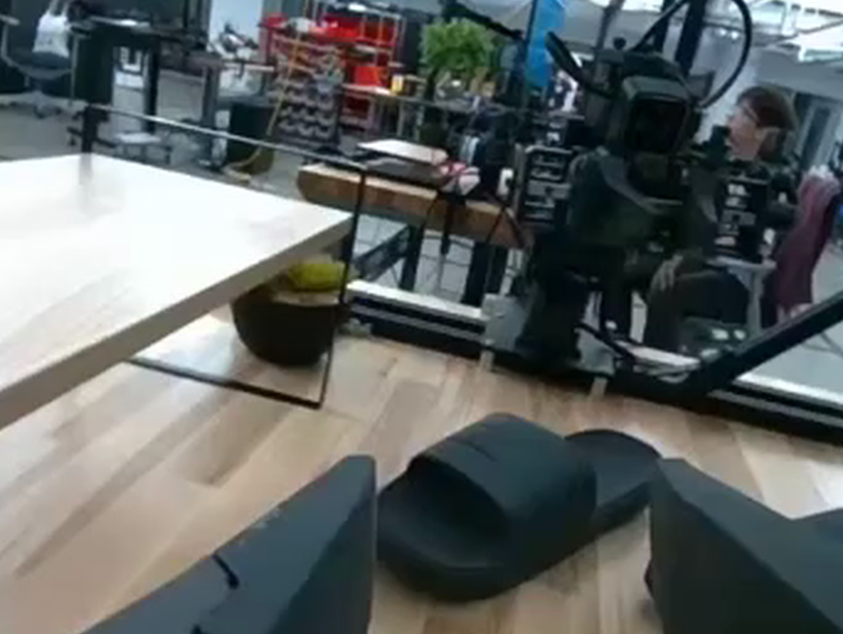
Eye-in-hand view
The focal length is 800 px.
<question>To bring the black slide over to the light wood board @ column 48, row 257, does the robot need to move it down or up in the image?</question>
<answer>up</answer>
<question>Which horizontal direction does the light wood board @ column 48, row 257 take toward the black slide in this image, right or left?</question>
<answer>right</answer>
<question>if the fingers only open to 9 inches, is the black slide narrow enough for them?</question>
<answer>yes</answer>
